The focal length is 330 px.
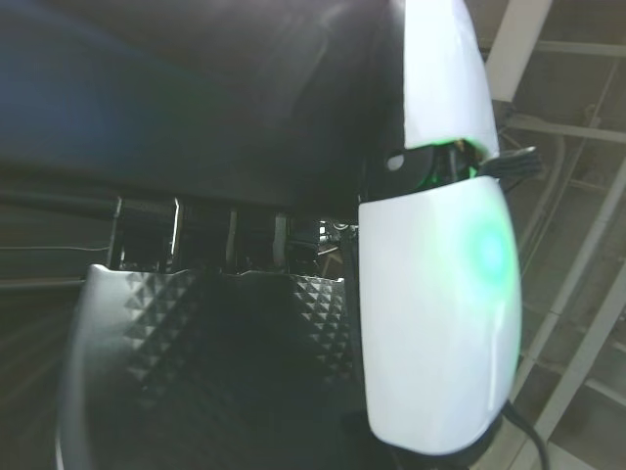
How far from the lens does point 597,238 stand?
5.398 ft

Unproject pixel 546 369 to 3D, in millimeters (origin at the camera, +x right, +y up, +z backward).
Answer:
(1474, -734, -2110)

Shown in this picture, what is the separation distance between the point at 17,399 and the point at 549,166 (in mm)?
2609

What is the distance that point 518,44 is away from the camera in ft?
5.340

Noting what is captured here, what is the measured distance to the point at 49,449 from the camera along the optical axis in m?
0.402

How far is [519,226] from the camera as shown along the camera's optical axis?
89.71 inches

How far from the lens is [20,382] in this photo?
0.421 metres

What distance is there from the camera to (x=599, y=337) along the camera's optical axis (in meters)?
1.829

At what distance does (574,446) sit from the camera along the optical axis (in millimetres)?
2196

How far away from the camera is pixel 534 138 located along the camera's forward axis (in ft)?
6.708

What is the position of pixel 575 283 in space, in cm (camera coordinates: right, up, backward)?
(135.0, -13.4, -170.7)

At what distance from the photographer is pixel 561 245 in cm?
219.9

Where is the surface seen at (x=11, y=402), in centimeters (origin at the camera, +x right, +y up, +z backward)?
(-40.1, -18.6, -40.0)
